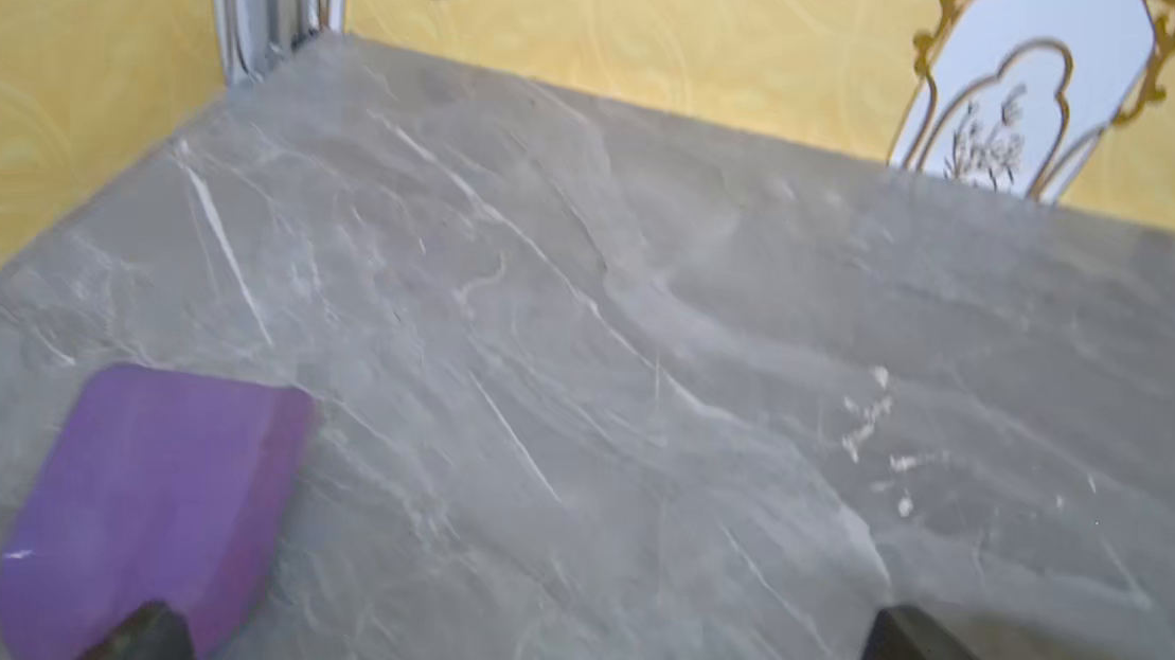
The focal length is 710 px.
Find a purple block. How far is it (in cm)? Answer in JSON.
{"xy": [153, 507], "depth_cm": 21.2}
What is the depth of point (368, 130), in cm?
42.8
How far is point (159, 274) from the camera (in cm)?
30.5
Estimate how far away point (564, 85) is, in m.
0.55
